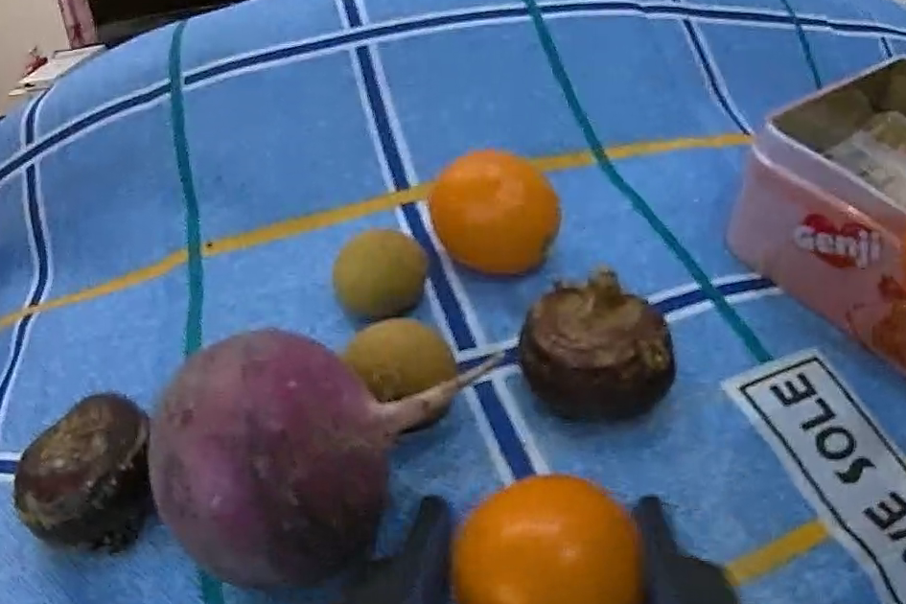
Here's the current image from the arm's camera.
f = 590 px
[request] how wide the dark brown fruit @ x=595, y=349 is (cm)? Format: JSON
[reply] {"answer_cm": 3.6}
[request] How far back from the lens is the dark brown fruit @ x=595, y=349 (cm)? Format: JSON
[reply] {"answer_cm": 13.5}
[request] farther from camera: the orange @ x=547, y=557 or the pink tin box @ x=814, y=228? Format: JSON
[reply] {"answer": "pink tin box"}
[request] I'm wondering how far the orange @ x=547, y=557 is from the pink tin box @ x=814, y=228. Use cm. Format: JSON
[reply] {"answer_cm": 13.2}
